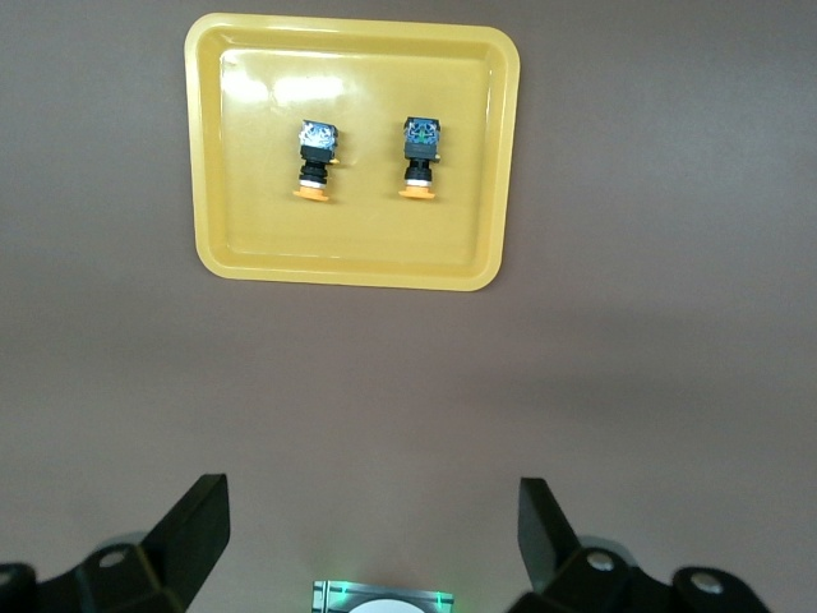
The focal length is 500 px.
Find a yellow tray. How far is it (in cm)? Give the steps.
Pixel: (218, 152)
Endpoints: (190, 143), (510, 161)
Apparent span = √((510 − 190)² + (161 − 143)²) = 321 px
Real span ≈ 33.5 cm
Distance from the camera = focal length × real span / apparent span = 500 × 33.5 / 321 = 52.2 cm
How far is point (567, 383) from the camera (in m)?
0.600
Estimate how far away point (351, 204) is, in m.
0.553
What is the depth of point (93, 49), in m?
0.516
